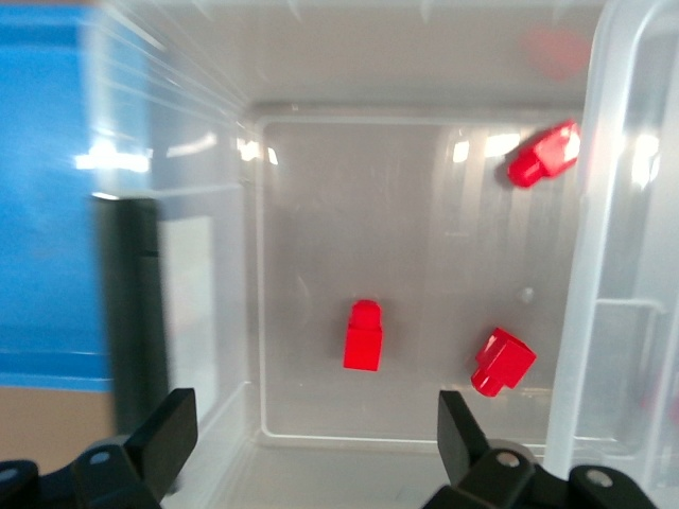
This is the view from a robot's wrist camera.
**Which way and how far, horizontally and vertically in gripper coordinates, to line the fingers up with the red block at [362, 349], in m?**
The gripper should go 0.027 meters to the right and 0.031 meters down.

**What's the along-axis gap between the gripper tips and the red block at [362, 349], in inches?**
Looks like 7.2 inches.

